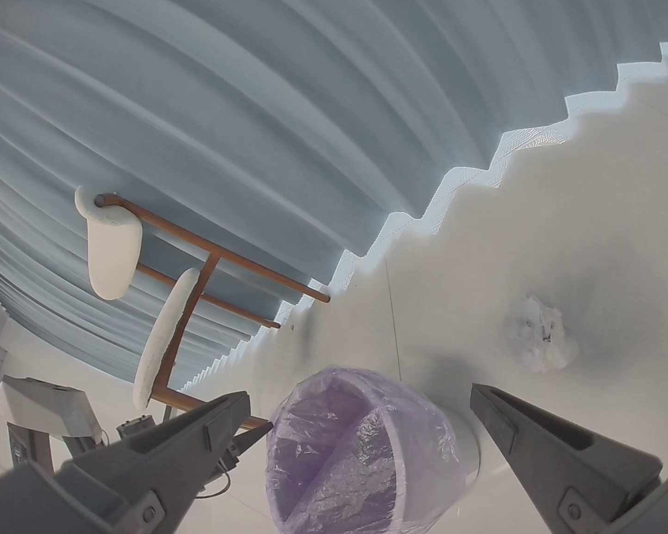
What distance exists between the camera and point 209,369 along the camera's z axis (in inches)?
68.86

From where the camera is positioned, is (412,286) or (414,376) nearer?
(414,376)

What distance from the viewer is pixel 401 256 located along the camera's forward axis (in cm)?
64.8

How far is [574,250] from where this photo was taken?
0.288 metres

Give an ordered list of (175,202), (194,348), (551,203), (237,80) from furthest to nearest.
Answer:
(194,348), (175,202), (237,80), (551,203)

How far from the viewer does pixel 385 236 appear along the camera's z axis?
73.3 centimetres

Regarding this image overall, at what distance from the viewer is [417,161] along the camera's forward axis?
0.550m

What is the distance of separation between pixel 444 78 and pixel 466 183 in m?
0.290

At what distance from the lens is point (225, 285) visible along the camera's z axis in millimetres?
910

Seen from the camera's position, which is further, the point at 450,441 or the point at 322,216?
the point at 322,216

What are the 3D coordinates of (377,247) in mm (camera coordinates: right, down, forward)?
(133, -60, 739)

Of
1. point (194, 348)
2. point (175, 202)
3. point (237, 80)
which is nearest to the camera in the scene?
point (237, 80)

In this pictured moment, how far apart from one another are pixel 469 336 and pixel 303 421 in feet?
1.043

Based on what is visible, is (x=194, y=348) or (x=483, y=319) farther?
(x=194, y=348)

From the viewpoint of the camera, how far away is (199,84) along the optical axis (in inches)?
16.63

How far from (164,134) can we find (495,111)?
0.830 meters

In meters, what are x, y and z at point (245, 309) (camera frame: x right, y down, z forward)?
(-0.372, 0.174, 0.976)

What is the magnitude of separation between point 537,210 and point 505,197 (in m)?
0.089

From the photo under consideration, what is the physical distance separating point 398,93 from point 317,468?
2.327 ft

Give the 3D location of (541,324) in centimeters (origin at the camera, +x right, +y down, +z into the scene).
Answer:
(25.9, 7.2, 23.2)

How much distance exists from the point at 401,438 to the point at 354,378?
8.4 centimetres

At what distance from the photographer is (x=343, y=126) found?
0.446 m

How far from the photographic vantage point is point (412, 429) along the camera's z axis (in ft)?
0.573
